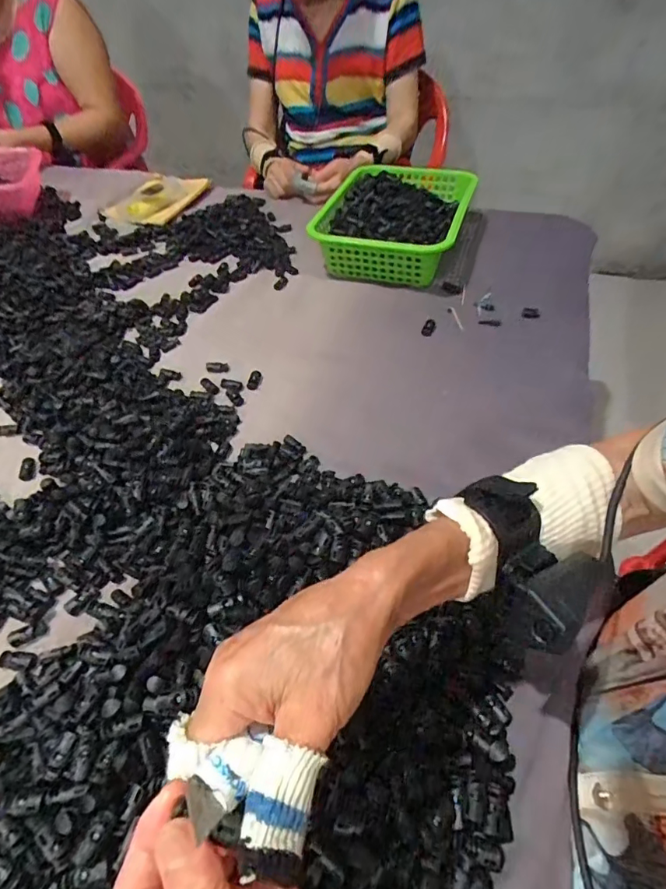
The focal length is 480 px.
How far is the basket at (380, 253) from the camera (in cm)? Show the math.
Edge pixels: (306, 226), (461, 226)
True size ≈ 25.5 cm
Size in pixels = 461 - 306 = 155 px
Distance from the camera = focal length * true size / size in pixels = 480 * 25.5 / 155 = 79.0 cm
